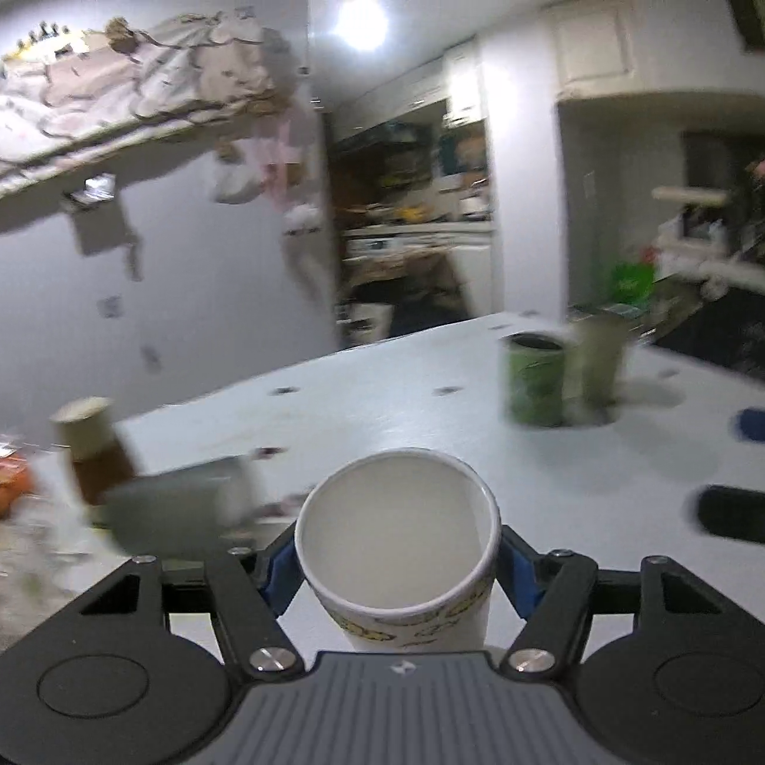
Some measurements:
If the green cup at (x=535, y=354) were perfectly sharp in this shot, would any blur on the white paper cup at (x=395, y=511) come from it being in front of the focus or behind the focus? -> in front of the focus
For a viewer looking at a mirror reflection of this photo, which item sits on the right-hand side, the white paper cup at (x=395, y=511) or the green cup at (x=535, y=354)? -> the white paper cup
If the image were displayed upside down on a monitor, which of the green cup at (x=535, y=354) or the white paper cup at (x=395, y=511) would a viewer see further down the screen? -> the green cup
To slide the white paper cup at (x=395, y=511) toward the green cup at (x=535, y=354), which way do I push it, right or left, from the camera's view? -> right
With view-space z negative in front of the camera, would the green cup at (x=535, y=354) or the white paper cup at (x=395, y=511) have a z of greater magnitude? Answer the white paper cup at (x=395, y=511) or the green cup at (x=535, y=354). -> the green cup
